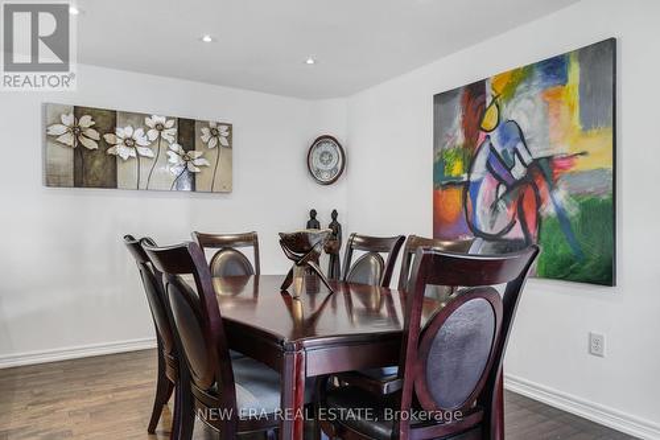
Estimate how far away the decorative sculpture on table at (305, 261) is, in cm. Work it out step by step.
Edge pixels: (297, 230), (297, 298)
Actual span ≈ 29.5 cm
Apparent span = 298 - 230 = 68 px
Focal length ≈ 470 px
Distance = focal length · actual span / apparent span = 470 · 29.5 / 68 = 203.9 cm
